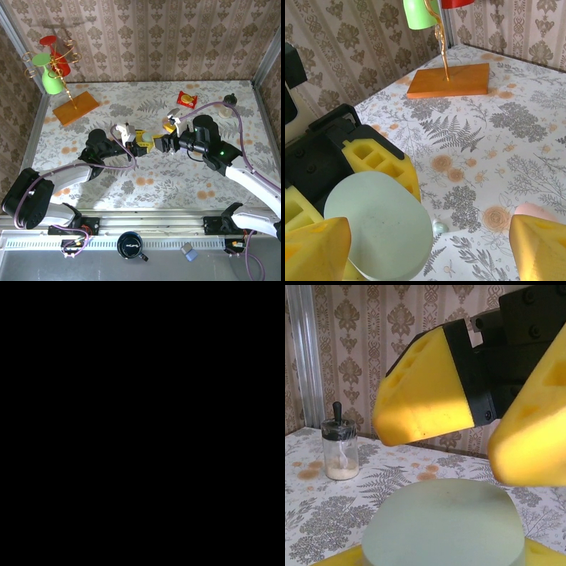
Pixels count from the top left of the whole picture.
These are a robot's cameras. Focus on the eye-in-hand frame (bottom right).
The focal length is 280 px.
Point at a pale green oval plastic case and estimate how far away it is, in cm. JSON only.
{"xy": [443, 556], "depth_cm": 5.9}
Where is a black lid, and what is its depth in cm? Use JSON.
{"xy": [339, 430], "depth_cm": 50.6}
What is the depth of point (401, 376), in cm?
13.8
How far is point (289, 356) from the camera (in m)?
0.700
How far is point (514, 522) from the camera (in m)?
0.072
